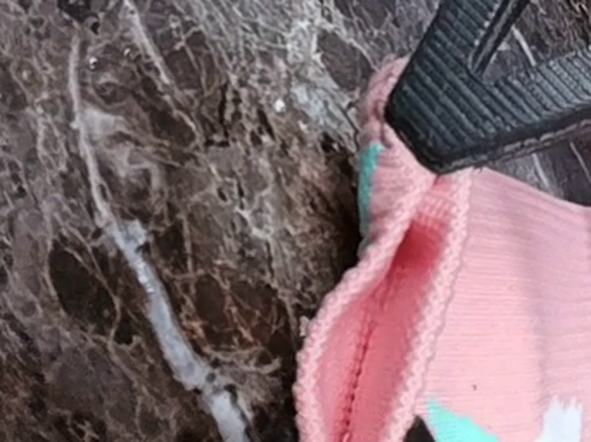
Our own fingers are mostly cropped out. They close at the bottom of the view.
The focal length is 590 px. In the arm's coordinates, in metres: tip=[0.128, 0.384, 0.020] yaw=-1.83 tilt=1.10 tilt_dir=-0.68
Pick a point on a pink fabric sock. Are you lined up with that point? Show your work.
Pink fabric sock: pixel (540, 323)
Spot straight below the gripper: (347, 439)
Offset right in the picture ≈ 0.066 m
Offset up in the picture ≈ 0.028 m
Picture right, in the arm's axes = (cos(yaw), sin(yaw)) = (cos(-1.83), sin(-1.83)) = (-0.256, -0.967)
Picture up, in the arm's axes = (-sin(yaw), cos(yaw)) = (0.967, -0.256)
Move = offset right × picture right + offset up × picture up = 0.066 × (-0.256, -0.967) + 0.028 × (0.967, -0.256) = (0.010, -0.071) m
New position = tip + move = (0.128, 0.384) + (0.010, -0.071) = (0.138, 0.313) m
Length of the move = √(0.010² + (-0.071)²) = 0.072 m
Lined up (within 0.02 m)? 0.072 ≥ 0.02, so no
